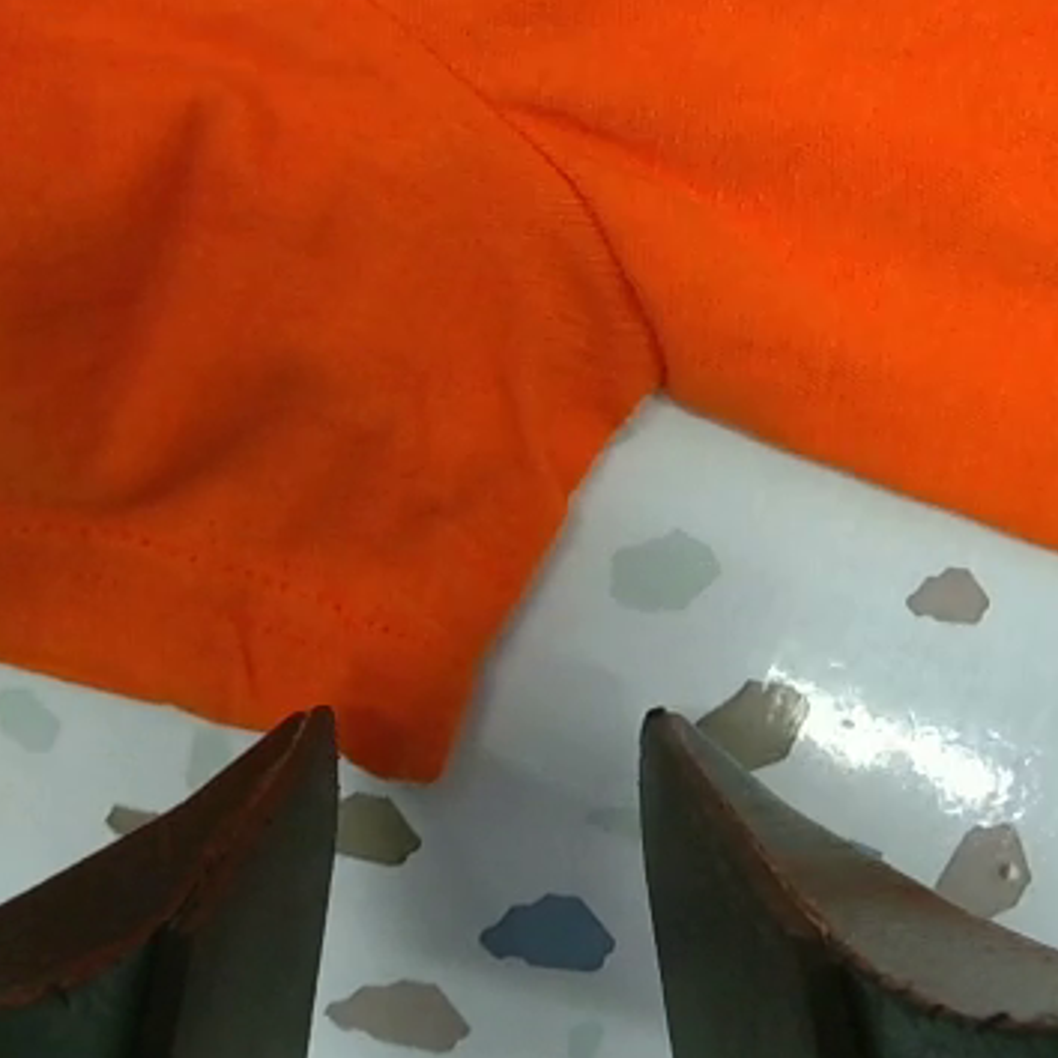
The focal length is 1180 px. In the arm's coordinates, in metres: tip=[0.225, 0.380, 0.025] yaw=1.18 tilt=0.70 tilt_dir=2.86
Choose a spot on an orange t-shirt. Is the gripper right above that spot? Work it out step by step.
Orange t-shirt: pixel (156, 273)
Spot straight below the gripper: (494, 718)
Offset right in the picture ≈ -0.039 m
Offset up in the picture ≈ 0.058 m
Picture right, in the arm's axes = (cos(yaw), sin(yaw)) = (cos(1.18), sin(1.18)) = (0.381, 0.925)
Picture up, in the arm's axes = (-sin(yaw), cos(yaw)) = (-0.925, 0.381)
Move = offset right × picture right + offset up × picture up = -0.039 × (0.381, 0.925) + 0.058 × (-0.925, 0.381) = (-0.069, -0.014) m
New position = tip + move = (0.225, 0.380) + (-0.069, -0.014) = (0.156, 0.366) m
Distance to move = √((-0.069)² + (-0.014)²) = 0.070 m
Lined up (within 0.02 m)? 0.070 ≥ 0.02, so no
